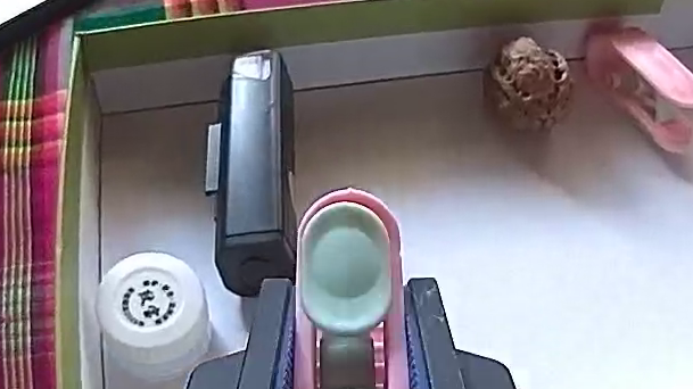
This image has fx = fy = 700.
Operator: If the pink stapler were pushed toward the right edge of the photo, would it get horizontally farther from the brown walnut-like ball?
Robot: yes
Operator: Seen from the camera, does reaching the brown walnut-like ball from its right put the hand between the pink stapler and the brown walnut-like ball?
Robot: yes
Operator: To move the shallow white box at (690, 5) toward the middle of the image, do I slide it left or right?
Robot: left
